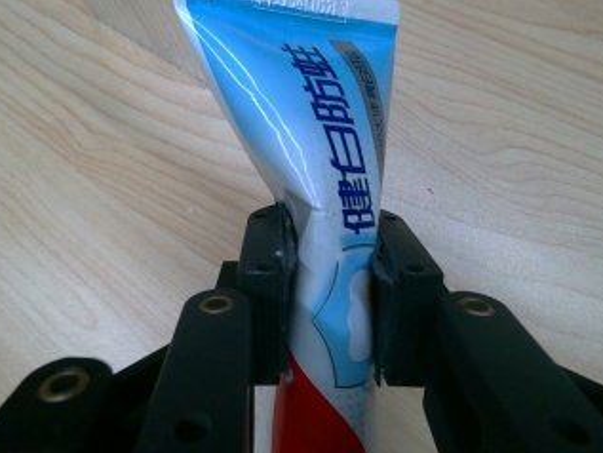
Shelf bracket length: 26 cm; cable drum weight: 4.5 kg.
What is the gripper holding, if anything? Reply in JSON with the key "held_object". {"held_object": "toothpaste tube"}
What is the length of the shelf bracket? The shelf bracket is 26 cm long.
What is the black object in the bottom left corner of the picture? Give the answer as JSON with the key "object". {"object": "part of the gripper"}
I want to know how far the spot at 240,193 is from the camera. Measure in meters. 0.177 m
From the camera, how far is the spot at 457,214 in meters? 0.170 m
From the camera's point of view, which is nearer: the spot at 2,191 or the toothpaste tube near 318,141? The toothpaste tube near 318,141
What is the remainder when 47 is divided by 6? The remainder is 5.
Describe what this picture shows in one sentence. A black two-fingered gripper is squeezing a blue, white and red toothpaste tube above a light wood-grain surface.
